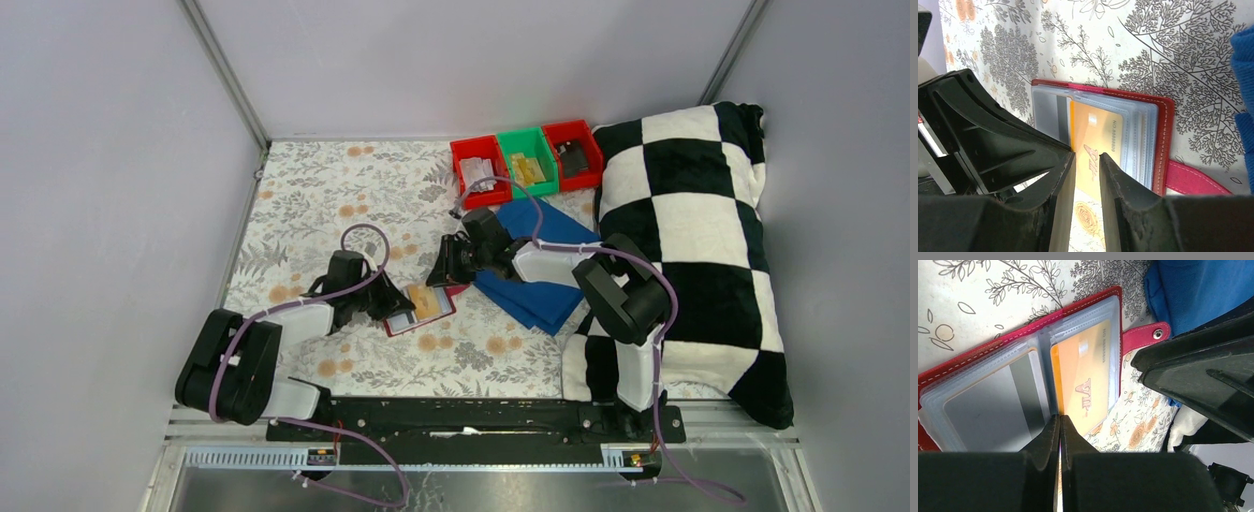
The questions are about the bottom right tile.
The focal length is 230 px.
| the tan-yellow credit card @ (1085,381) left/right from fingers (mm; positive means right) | 16 |
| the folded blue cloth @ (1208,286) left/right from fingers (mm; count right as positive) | 135 |
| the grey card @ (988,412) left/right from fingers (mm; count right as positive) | -35 |
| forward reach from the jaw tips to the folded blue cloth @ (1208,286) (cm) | 12.3 |
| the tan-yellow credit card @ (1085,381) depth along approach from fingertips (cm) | 2.3 |
